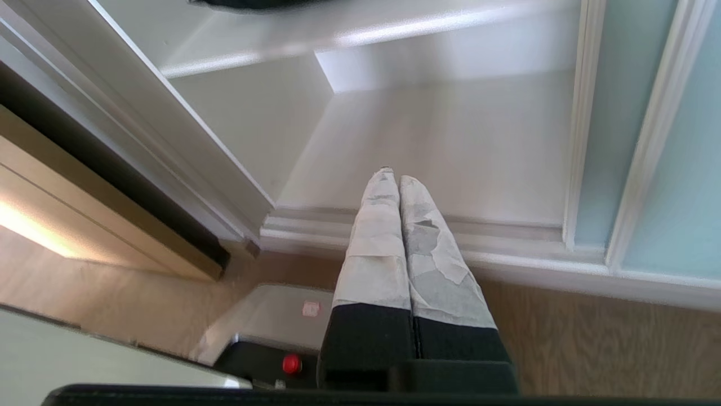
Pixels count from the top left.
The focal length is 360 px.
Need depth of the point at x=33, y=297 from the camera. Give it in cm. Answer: about 131.9cm
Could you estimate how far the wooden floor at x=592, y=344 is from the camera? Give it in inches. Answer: about 25.5in
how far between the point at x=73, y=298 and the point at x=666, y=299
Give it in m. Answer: about 1.638m
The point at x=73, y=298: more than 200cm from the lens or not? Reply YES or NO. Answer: NO
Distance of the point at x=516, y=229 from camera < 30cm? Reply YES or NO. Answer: NO
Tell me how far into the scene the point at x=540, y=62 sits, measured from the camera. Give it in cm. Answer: about 88.8cm
